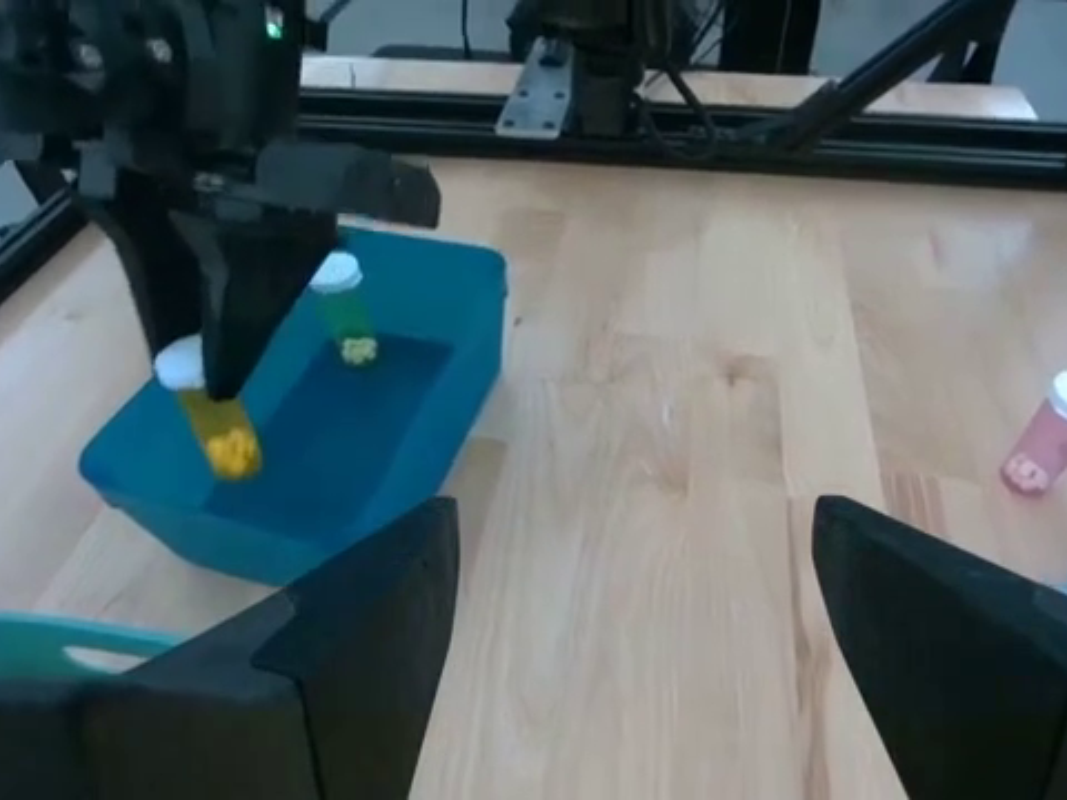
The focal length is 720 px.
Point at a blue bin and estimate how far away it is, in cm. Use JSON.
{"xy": [363, 430], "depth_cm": 37.8}
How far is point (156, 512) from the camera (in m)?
0.277
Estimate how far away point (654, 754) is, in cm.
26.6
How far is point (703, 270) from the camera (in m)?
0.466
